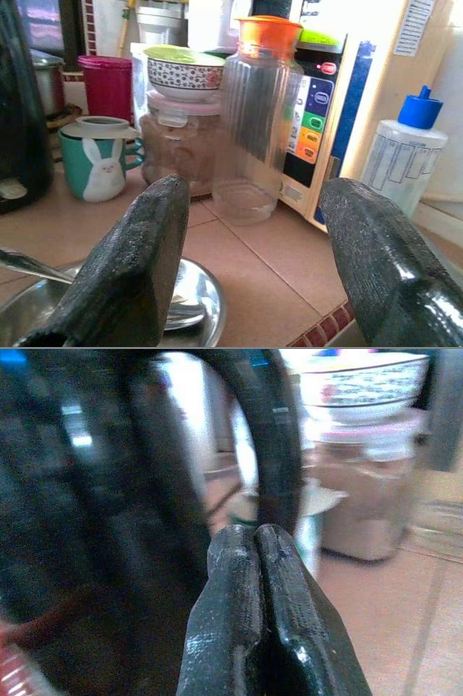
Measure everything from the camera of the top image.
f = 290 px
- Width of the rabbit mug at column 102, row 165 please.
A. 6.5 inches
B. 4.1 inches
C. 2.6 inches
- B. 4.1 inches
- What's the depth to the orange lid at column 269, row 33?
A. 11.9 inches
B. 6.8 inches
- A. 11.9 inches
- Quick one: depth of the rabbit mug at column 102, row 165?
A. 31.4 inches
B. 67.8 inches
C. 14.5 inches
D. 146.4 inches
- C. 14.5 inches
